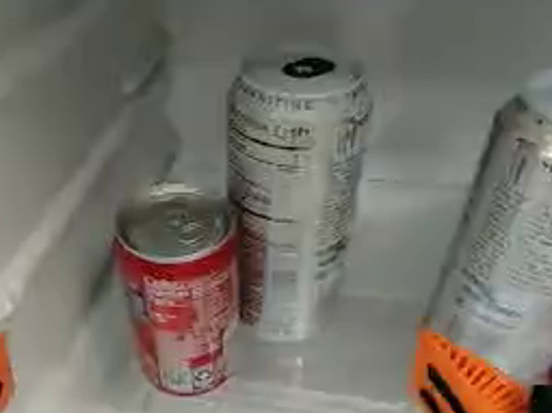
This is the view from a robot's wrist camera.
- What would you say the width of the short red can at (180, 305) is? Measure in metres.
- About 0.051 metres, judging by the image.
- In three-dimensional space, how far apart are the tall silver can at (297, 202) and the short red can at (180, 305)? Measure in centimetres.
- It's about 7.1 centimetres.
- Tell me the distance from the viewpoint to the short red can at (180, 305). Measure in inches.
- Maybe 9.2 inches.
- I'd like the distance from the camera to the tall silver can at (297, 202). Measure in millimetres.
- Roughly 236 millimetres.
